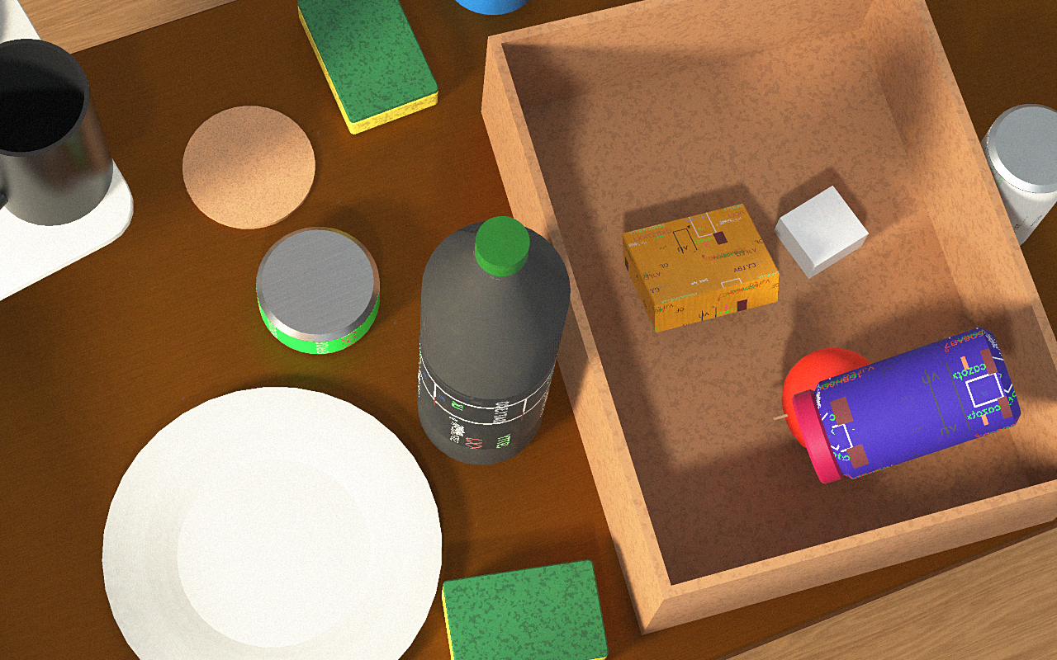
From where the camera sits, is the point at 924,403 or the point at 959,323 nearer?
the point at 924,403

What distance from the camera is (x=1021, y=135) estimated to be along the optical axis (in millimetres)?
1389

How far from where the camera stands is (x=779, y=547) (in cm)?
140.9

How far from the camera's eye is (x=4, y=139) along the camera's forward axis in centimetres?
133.9

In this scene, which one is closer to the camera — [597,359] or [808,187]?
[597,359]

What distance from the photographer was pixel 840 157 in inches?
59.33

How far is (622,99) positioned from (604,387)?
28.5cm

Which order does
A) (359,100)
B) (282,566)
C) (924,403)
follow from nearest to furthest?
(924,403)
(282,566)
(359,100)

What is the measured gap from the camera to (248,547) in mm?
1385

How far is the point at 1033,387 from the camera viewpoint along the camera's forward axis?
4.540 ft

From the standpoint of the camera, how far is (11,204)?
1.308 m

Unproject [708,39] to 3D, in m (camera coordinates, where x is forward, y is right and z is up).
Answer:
(1.481, 0.129, 0.210)

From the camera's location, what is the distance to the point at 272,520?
4.567ft

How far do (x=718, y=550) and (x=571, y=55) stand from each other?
1.179ft

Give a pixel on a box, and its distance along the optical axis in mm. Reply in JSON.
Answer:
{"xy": [700, 267], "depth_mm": 1423}

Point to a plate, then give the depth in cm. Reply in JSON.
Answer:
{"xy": [272, 535], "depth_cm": 138.9}

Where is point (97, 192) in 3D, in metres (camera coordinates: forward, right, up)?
(1.321, -0.277, 0.088)

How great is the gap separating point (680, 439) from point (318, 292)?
270 mm

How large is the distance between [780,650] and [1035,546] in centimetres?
28.3
